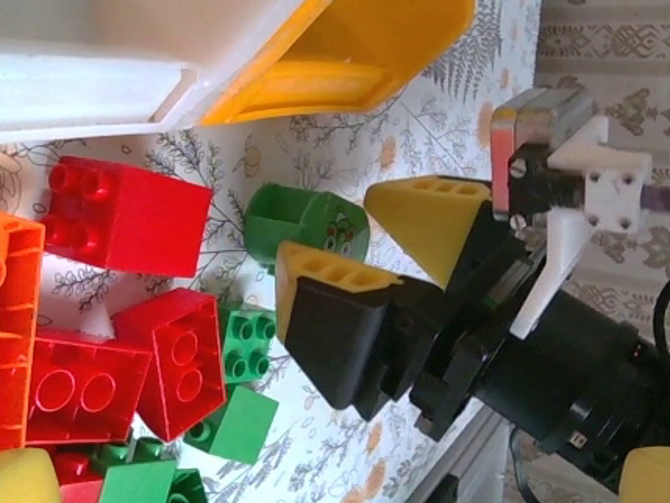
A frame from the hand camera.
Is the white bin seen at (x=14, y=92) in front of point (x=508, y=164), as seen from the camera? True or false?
true
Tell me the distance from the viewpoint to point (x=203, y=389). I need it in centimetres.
It's 24.1cm away.
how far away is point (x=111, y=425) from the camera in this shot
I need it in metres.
Looks like 0.202m.
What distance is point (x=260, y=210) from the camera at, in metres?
It's about 0.276m away.
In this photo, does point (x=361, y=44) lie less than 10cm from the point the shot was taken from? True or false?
false
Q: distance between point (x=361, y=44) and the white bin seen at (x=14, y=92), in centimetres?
That's roughly 17.2cm.
